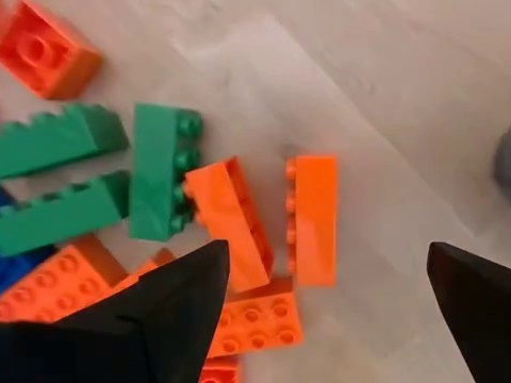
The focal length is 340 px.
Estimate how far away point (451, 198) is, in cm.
18.7
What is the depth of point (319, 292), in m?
0.20
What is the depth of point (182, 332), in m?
0.07
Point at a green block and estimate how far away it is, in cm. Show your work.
Position in the image: (78, 134)
Edges: (34, 115), (47, 168)
Size in pixels = √((47 - 34)² + (168 - 115)²) = 55 px
Real size ≈ 2.4 cm
Distance = focal length · real size / size in pixels = 340 · 2.4 / 55 = 14.8 cm
